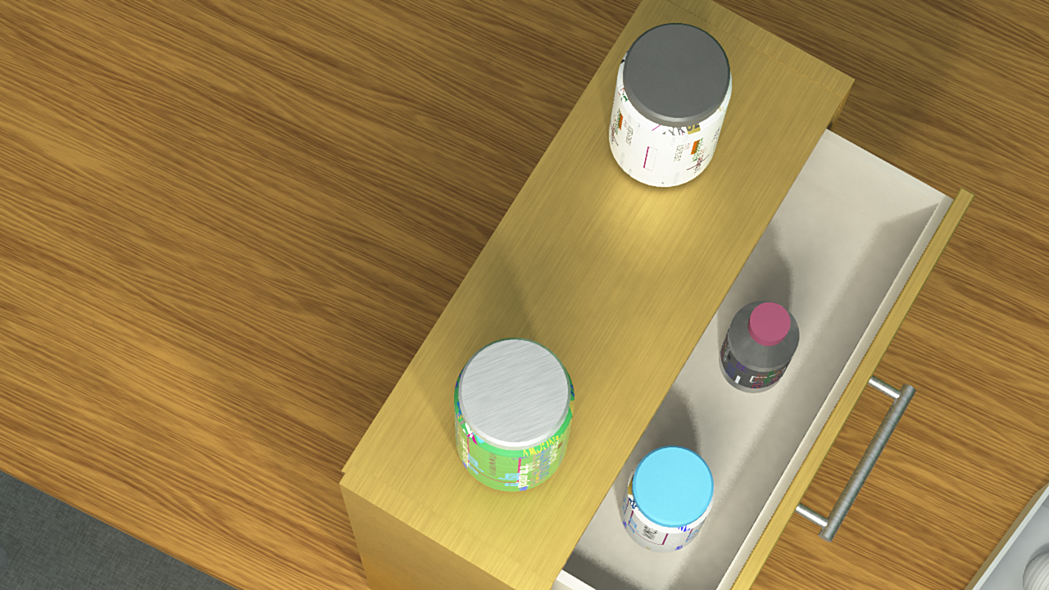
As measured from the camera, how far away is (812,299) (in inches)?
67.51

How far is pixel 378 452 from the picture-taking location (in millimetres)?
1527

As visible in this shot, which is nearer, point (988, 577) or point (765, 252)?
point (765, 252)

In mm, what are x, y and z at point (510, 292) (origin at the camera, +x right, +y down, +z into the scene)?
(-10, -1, 1564)

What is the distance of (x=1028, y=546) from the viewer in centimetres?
197.0

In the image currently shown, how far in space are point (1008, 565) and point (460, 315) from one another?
673 mm

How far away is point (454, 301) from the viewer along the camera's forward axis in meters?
1.56

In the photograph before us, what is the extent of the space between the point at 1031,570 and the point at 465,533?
644 mm

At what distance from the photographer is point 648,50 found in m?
1.48

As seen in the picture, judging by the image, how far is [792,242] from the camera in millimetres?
1729

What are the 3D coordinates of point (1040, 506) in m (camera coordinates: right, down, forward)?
(0.471, 0.193, 1.981)

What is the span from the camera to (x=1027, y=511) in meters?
1.93

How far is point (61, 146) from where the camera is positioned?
81.38 inches

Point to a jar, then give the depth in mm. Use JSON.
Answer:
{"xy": [513, 414], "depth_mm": 1400}

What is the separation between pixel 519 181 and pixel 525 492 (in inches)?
23.54

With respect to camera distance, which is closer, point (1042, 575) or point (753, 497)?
point (753, 497)

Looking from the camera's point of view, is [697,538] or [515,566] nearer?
[515,566]

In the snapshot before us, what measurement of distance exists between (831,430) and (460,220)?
59.4 centimetres
